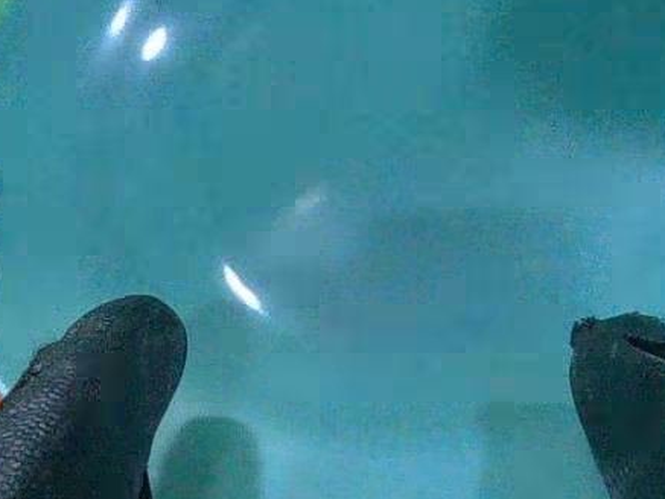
(1) How far away from the viewer does the plate at (413, 204) sit (centimeters)? Leave out the unit.
Solution: 15
(2) What's the camera depth reading for the spot at pixel (139, 451) (centimeters)? Leave out the unit.
Solution: 8
(3) How far from the camera would you say the spot at pixel (610, 31) is (centimeters)? Leave out the unit.
Solution: 15
(4) What is the direct line distance between the spot at pixel (499, 32) and the plate at (413, 204) (centimeters)? Leave out the unit.
Solution: 5
(5) Work out how far the spot at pixel (12, 344) is from the camera's viewpoint. Measure in centimeters. Leave out the unit.
Solution: 12
(6) what is distance of the spot at pixel (192, 102) to the camera
Measure in centimeters. Leave out the unit.
Solution: 18
(7) farther from camera: the spot at pixel (224, 63) or the spot at pixel (496, 489)?
Solution: spot at pixel (224, 63)
